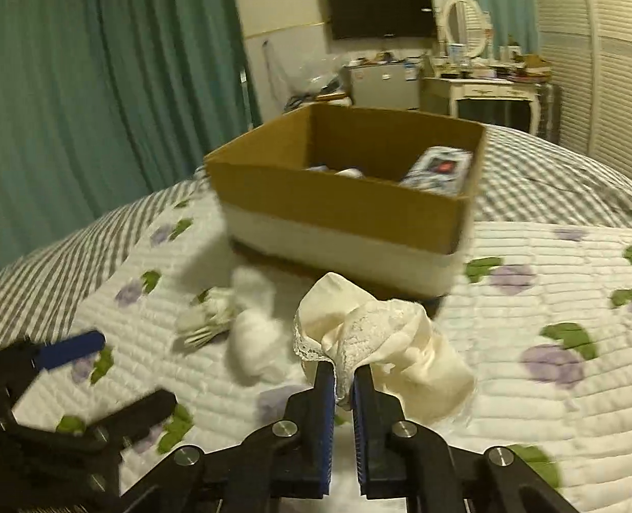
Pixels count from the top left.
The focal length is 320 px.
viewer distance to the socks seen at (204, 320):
23.8 cm.
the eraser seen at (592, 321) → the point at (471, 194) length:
Not in the image.
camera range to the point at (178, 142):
193.6 cm.
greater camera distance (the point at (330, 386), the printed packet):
The printed packet.
